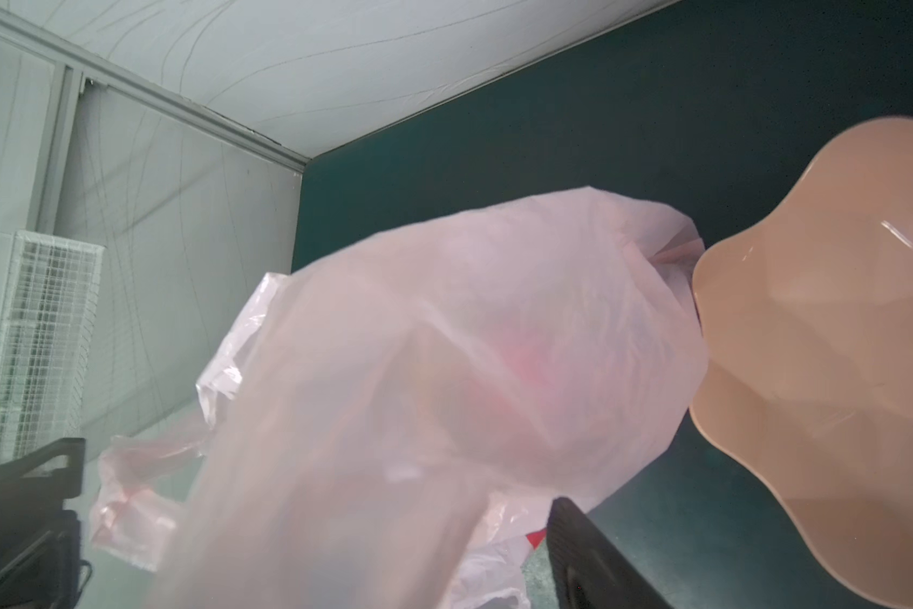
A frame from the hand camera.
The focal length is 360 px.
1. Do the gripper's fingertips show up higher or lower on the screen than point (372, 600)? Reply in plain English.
In the picture, the gripper's fingertips appear higher than point (372, 600).
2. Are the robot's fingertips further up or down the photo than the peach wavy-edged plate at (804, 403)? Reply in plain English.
The robot's fingertips are further down in the photo.
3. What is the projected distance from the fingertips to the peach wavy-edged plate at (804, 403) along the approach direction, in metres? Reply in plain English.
Depth-wise, along the approach, the peach wavy-edged plate at (804, 403) lies in front of the fingers by 0.127 m.
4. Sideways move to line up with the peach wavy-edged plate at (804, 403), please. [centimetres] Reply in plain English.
Lining my fingers up with the peach wavy-edged plate at (804, 403) takes a sideways move of 26.7 cm to the right.
